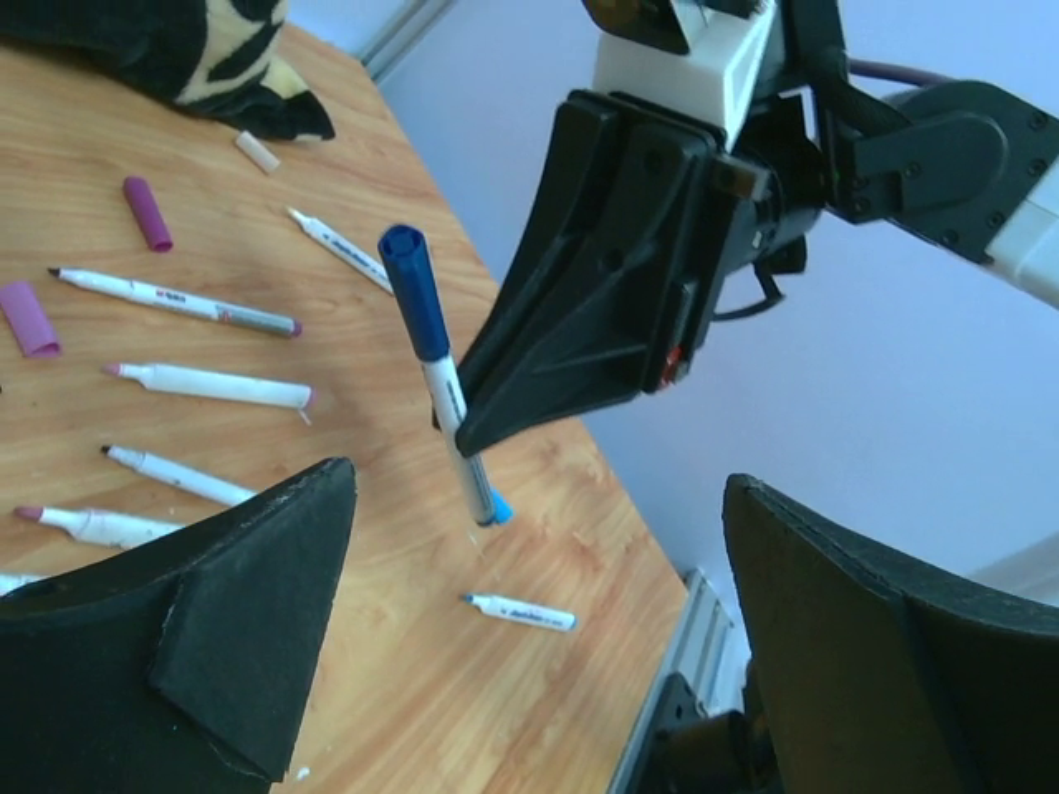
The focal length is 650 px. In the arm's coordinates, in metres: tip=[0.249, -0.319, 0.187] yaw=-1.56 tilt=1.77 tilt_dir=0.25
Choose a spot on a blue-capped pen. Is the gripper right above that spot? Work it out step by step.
Blue-capped pen: at (402, 247)
Spot straight below the gripper: (132, 748)
Offset right in the picture ~ -0.055 m (measured in the arm's xy plane; from this camera angle, the point appears right of the landing spot)
Offset up in the picture ~ 0.045 m
Picture right, in the arm's axes = (cos(yaw), sin(yaw)) = (cos(-1.56), sin(-1.56)) = (0.011, -1.000)
Picture up, in the arm's axes = (-sin(yaw), cos(yaw)) = (1.000, 0.011)
Move = offset right * picture right + offset up * picture up = -0.055 * (0.011, -1.000) + 0.045 * (1.000, 0.011) = (0.044, 0.055) m
Goal = tip + move = (0.249, -0.319) + (0.044, 0.055) = (0.293, -0.264) m
Length of the move = sqrt(0.044**2 + 0.055**2) = 0.070 m
Lined up (within 0.02 m)? 0.070 >= 0.02, so no
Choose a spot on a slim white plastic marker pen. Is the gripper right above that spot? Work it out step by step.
Slim white plastic marker pen: at (502, 607)
Spot straight below the gripper: (132, 748)
Offset right in the picture ~ 0.155 m
Offset up in the picture ~ 0.156 m
Picture right, in the arm's axes = (cos(yaw), sin(yaw)) = (cos(-1.56), sin(-1.56)) = (0.011, -1.000)
Picture up, in the arm's axes = (-sin(yaw), cos(yaw)) = (1.000, 0.011)
Move = offset right * picture right + offset up * picture up = 0.155 * (0.011, -1.000) + 0.156 * (1.000, 0.011) = (0.158, -0.153) m
Goal = tip + move = (0.249, -0.319) + (0.158, -0.153) = (0.407, -0.472) m
Length of the move = sqrt(0.158**2 + (-0.153)**2) = 0.220 m
Lined up (within 0.02 m)? 0.220 >= 0.02, so no
